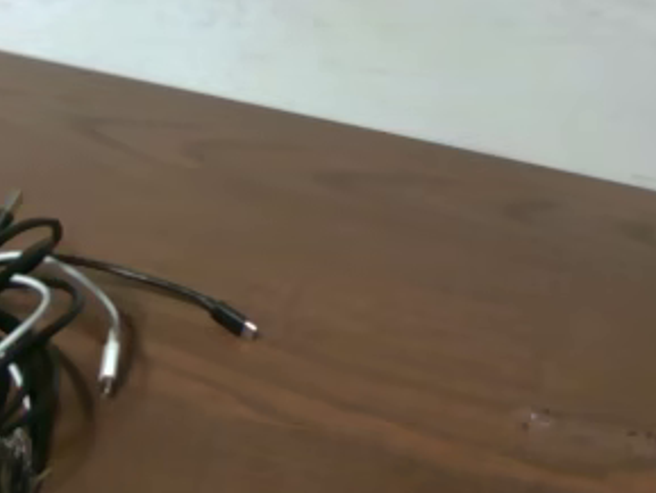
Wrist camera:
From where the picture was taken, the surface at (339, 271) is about 44 cm away.
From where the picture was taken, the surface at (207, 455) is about 31 cm away.
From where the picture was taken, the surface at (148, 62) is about 65 cm away.
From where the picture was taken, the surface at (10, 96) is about 60 cm away.
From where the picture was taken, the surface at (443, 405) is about 35 cm away.
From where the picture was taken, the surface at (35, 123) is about 56 cm away.
